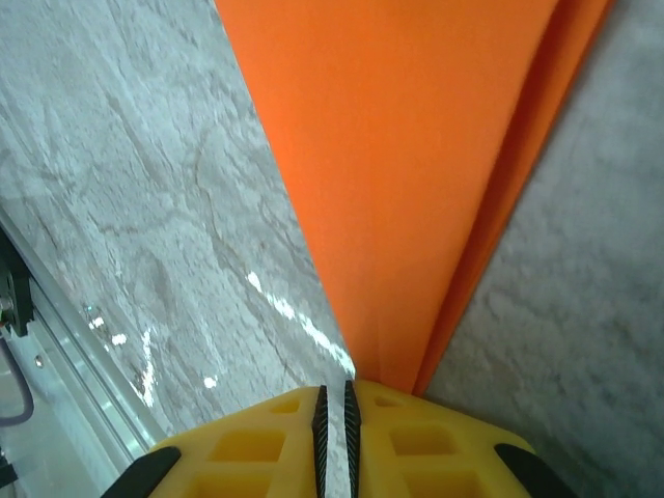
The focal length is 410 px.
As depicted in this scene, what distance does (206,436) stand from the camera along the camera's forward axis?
0.068m

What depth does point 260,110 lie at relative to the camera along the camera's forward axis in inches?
3.61

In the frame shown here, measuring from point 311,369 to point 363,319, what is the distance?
0.027 metres

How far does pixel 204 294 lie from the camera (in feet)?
0.426

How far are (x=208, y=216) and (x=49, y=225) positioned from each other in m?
0.160

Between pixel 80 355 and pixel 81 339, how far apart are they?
0.053ft

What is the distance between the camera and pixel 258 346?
117 mm

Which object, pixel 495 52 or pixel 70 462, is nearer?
pixel 495 52

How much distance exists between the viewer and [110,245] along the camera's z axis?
0.563 ft

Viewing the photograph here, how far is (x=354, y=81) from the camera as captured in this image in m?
0.072

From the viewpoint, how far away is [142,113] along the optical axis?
0.422ft

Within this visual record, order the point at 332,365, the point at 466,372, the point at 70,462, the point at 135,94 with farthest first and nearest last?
the point at 70,462 > the point at 135,94 > the point at 332,365 > the point at 466,372

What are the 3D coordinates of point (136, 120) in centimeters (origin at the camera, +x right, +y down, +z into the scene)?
(-6.5, -4.2, 13.3)

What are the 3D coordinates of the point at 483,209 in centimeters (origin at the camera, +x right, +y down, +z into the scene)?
(2.4, -0.6, 6.4)

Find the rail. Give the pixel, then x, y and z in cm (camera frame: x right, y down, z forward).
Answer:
[42, 342], at (-21.8, 7.0, 30.1)

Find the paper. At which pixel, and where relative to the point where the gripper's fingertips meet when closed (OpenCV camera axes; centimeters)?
(415, 156), offset (1.3, -5.1, -2.5)

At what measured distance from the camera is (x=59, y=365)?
28.1cm

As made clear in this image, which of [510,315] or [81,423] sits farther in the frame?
[81,423]

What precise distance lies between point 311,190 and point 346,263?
1.7 centimetres
